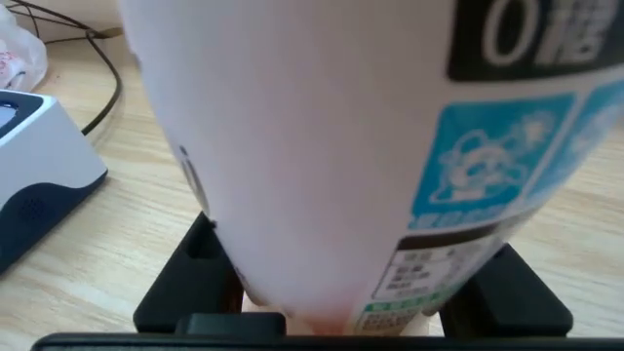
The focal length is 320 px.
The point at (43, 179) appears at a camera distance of 7.7 in.
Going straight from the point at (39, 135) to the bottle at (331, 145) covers 8.8 in.
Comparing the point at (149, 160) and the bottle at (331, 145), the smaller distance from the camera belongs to the bottle at (331, 145).
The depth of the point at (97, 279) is 7.2 in.
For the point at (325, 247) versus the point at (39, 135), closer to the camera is the point at (325, 247).
